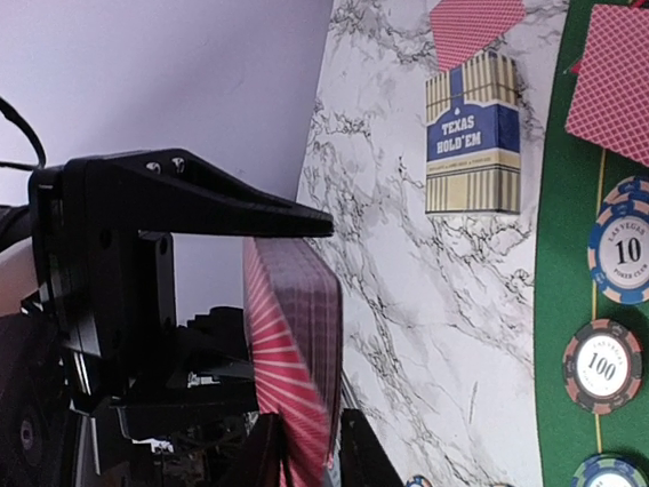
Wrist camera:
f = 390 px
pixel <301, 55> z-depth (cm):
51.0
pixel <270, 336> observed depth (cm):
10.4
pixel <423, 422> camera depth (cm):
26.5
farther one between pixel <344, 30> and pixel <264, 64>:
pixel <264, 64>
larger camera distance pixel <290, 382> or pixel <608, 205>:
pixel <608, 205>
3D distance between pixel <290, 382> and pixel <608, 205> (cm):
13.9
